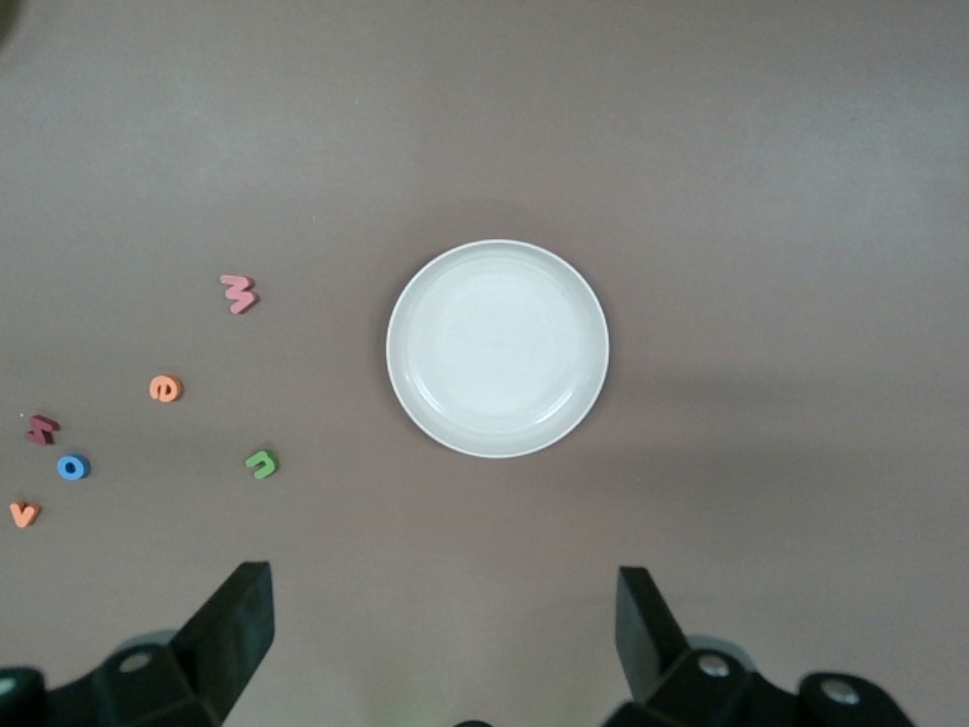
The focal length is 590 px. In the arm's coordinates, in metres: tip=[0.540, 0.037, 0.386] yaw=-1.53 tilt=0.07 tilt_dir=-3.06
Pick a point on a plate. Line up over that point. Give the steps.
Plate: pixel (495, 332)
Spot straight below the gripper: (471, 351)
Gap right in the picture ≈ 0.024 m
Gap up in the picture ≈ 0.017 m
Picture right, in the arm's axes = (cos(yaw), sin(yaw)) = (cos(-1.53), sin(-1.53)) = (0.041, -0.999)
Picture up, in the arm's axes = (-sin(yaw), cos(yaw)) = (0.999, 0.041)
Move = gap right * picture right + gap up * picture up = 0.024 * (0.041, -0.999) + 0.017 * (0.999, 0.041) = (0.018, -0.023) m
Goal = tip + move = (0.540, 0.037) + (0.018, -0.023) = (0.558, 0.014) m
Length of the move = sqrt(0.018^2 + (-0.023)^2) = 0.029 m
Lined up to begin with (within 0.02 m)? 0.029 >= 0.02, so no
